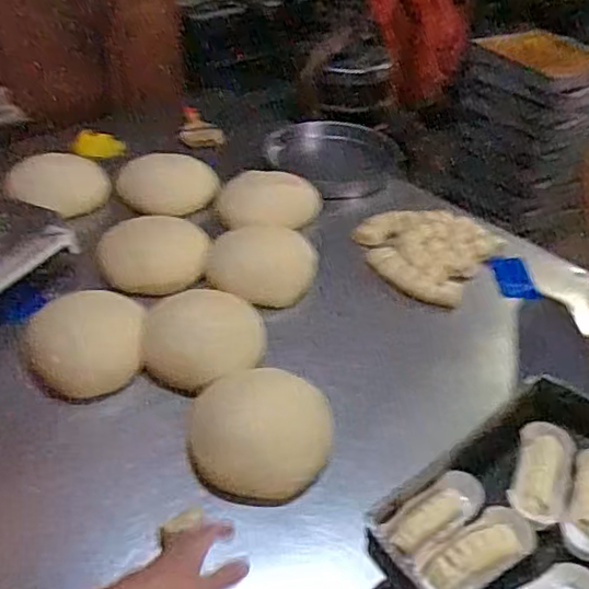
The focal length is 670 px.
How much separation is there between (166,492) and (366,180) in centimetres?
88.2

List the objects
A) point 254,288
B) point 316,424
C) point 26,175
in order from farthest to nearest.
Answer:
1. point 26,175
2. point 254,288
3. point 316,424

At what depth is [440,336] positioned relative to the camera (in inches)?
44.61

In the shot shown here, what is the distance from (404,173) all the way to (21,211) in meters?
0.805

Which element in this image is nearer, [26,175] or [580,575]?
[580,575]

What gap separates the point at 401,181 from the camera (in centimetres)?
150.3

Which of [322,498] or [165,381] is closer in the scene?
[322,498]

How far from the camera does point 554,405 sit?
0.867m

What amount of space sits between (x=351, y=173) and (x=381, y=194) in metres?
0.115

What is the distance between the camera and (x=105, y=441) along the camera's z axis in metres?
0.993

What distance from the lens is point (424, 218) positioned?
1.332 meters

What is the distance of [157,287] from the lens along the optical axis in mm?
1276

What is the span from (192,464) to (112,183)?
787 millimetres

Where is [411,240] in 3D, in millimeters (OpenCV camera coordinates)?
(231, -108, 1313)

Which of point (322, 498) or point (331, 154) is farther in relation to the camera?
point (331, 154)

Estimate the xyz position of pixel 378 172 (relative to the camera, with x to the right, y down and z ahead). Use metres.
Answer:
(0.193, -0.281, 1.520)

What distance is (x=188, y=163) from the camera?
1.487 meters

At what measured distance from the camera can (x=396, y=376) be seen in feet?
3.469

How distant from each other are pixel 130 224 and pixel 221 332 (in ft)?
1.172

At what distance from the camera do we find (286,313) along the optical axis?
119.9 cm

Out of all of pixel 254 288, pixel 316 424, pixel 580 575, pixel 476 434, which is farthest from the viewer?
pixel 254 288

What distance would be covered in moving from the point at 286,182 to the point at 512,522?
0.883 meters

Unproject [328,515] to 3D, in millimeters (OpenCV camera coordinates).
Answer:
(43, 272, 834)
